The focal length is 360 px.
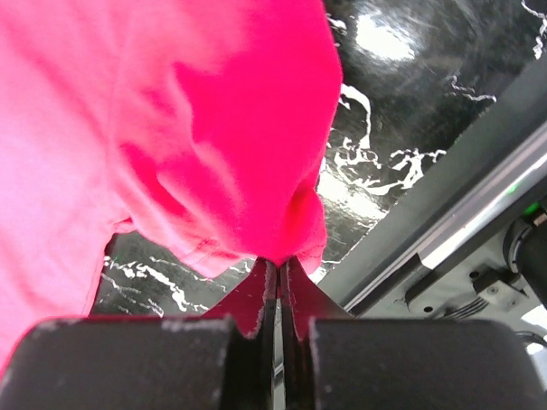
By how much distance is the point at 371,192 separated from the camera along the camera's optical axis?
206 millimetres

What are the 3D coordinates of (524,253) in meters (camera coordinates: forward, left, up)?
(0.189, -0.139, -0.027)

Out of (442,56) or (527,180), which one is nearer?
(442,56)

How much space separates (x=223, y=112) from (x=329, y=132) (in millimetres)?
53

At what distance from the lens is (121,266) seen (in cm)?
26.3

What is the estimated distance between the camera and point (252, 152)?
0.548 ft

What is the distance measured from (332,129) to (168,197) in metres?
0.099

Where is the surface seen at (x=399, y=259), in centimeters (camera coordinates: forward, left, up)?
(24.9, -9.0, -3.9)

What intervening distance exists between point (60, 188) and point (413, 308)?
0.248 meters

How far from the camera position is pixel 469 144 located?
202mm

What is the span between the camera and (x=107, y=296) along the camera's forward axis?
0.284 metres

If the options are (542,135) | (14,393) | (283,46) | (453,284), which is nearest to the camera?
(14,393)

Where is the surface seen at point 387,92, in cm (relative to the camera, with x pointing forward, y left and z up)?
(17.5, -5.7, 5.6)

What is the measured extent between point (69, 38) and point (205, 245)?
0.128m

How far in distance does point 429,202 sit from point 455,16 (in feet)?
0.363

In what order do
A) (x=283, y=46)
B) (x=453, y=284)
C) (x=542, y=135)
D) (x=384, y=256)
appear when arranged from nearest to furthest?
(x=283, y=46) → (x=542, y=135) → (x=453, y=284) → (x=384, y=256)

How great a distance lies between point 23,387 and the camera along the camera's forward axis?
3.1cm

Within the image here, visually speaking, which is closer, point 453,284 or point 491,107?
point 491,107

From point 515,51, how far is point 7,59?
0.828 feet

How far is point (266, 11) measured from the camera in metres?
0.158

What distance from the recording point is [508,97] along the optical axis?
0.172 metres

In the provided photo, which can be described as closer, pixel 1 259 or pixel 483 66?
pixel 483 66

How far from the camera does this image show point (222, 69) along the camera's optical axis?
6.83 inches
